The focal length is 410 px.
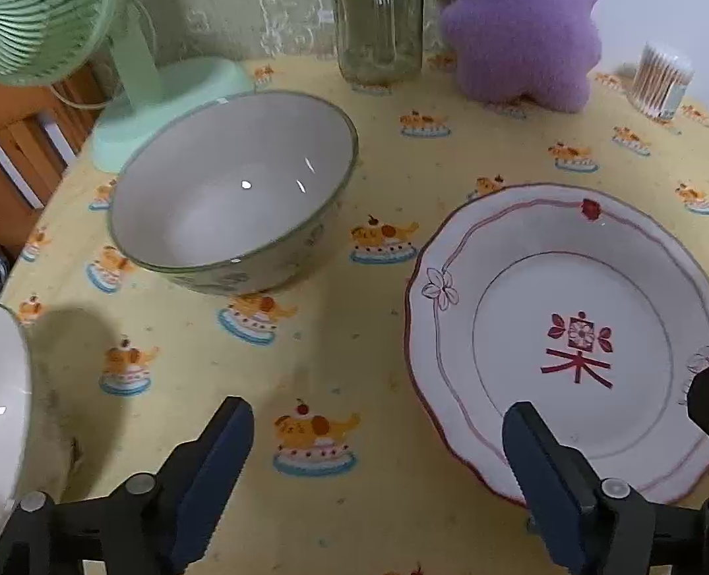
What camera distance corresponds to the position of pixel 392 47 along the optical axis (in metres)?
0.292

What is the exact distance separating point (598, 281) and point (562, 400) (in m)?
0.074

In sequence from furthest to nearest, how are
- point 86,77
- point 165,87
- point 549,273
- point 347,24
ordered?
point 86,77
point 165,87
point 347,24
point 549,273

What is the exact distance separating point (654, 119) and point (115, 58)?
507mm

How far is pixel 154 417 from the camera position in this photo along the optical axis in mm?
183

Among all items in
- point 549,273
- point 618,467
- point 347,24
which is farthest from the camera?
point 347,24

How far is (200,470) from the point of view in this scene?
77mm

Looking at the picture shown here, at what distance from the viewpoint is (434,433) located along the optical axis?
171mm

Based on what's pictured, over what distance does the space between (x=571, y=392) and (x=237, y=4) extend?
447mm

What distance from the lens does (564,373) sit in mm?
173

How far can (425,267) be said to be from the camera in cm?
18.0

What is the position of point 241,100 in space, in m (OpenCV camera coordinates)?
(-0.066, -0.108, 0.210)

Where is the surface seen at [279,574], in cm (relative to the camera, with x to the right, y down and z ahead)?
(-3.4, 12.3, 14.1)

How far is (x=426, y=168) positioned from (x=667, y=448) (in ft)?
0.727

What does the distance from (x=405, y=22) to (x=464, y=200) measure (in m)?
0.164

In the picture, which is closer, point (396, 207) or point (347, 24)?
point (396, 207)

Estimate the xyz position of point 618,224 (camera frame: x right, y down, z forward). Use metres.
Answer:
(0.149, -0.037, 0.193)

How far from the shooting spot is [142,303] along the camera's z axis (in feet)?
0.728

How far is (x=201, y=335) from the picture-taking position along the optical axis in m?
0.207

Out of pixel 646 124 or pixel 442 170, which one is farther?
pixel 646 124

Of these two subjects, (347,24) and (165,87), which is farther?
(165,87)

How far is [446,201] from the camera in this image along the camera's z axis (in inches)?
9.62

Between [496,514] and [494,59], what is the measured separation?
30.8cm
